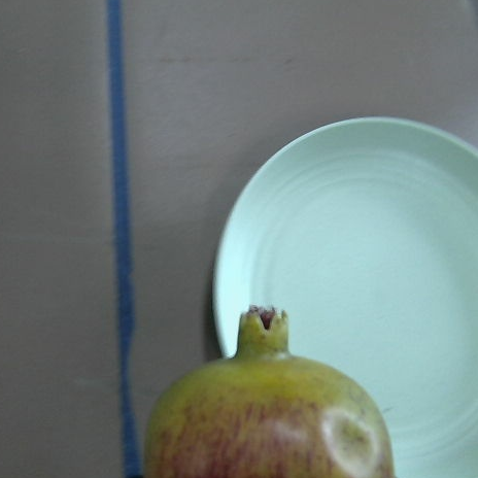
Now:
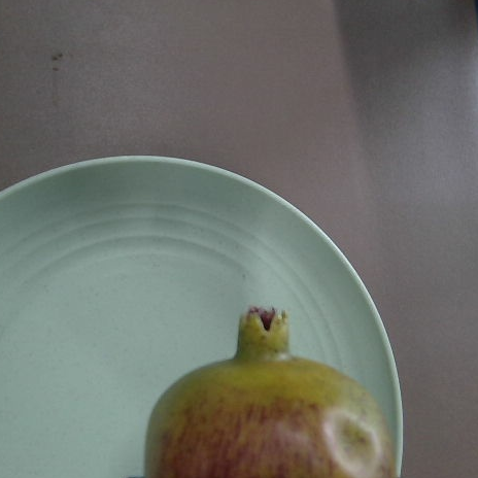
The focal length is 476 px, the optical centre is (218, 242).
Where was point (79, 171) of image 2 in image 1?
[322, 135]
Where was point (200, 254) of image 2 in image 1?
[395, 194]
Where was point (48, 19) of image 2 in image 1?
[269, 40]
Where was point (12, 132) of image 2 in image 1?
[258, 118]
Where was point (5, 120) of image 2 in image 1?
[252, 110]
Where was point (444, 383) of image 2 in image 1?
out of view
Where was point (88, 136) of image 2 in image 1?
[305, 118]
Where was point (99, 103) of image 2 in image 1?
[309, 95]
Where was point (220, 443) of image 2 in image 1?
moved
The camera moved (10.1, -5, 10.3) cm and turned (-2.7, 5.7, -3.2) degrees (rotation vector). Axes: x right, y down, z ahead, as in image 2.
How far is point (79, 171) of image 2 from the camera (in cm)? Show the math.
In image 1: (322, 135)
Lens distortion: small
With the camera's turn undone = (322, 135) rotated by (2.7, -5.7, 3.2) degrees = (281, 118)
Disparity in x = 281 - 79 = 202 px
Pixels from centre = 281 - 218 = 63 px
Depth = (focal length × move right - pixels from centre × move ahead) / disparity = (476 × 10.1 - 63 × 10.3) / 202 = (4807.6 - 648.9) / 202 = 4158.7 / 202 = 20.6 cm
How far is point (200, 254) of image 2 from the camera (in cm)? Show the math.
In image 1: (395, 194)
Lens distortion: small
With the camera's turn undone = (395, 194) rotated by (2.7, -5.7, 3.2) degrees = (347, 182)
Disparity in x = 347 - 200 = 147 px
Pixels from centre = 347 - 218 = 129 px
Depth = (focal length × move right - pixels from centre × move ahead) / disparity = (476 × 10.1 - 129 × 10.3) / 147 = (4807.6 - 1328.7) / 147 = 3478.9 / 147 = 23.7 cm
